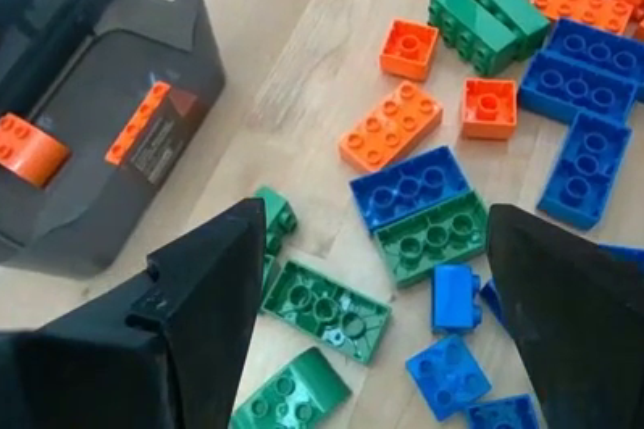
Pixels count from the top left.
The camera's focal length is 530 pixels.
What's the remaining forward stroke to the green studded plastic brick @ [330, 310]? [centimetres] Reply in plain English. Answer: Along the tool axis, the green studded plastic brick @ [330, 310] sits beyond the tool tip by 15.0 centimetres.
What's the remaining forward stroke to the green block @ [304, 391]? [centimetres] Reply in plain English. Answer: Along the tool axis, the green block @ [304, 391] sits beyond the tool tip by 11.8 centimetres.
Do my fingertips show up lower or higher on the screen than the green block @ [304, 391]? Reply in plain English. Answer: In the photo, the fingertips appear higher than the green block @ [304, 391].
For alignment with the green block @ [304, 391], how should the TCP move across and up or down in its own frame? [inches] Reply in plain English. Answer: To line the gripper up with the green block @ [304, 391] in its own frame, it should move 1.0 inches to the left and 6.4 inches down.
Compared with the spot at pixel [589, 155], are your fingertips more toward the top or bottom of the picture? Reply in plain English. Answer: The fingertips are closer to the bottom edge than the spot at pixel [589, 155].
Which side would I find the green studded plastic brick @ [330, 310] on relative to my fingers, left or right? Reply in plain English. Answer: Compared with the jaws, the green studded plastic brick @ [330, 310] is off to the left.
